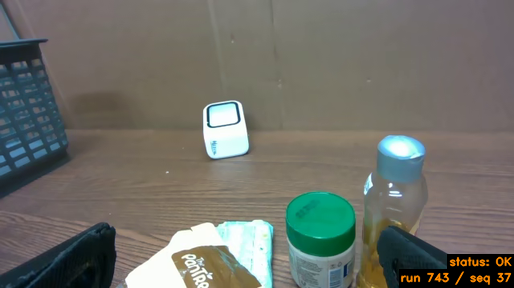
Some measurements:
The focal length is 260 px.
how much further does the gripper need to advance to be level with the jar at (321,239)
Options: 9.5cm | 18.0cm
9.5cm
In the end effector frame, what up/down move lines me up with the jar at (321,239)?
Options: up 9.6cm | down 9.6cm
down 9.6cm
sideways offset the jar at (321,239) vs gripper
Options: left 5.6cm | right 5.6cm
right 5.6cm
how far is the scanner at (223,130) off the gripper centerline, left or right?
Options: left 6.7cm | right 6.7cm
left 6.7cm
